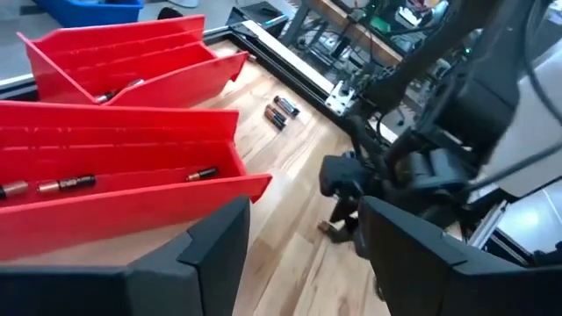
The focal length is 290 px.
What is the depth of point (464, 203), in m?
0.255
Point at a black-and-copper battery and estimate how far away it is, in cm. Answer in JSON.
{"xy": [82, 181], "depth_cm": 29.8}
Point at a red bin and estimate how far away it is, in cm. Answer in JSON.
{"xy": [90, 60], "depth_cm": 34.8}
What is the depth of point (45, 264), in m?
0.251
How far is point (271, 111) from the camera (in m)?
0.562
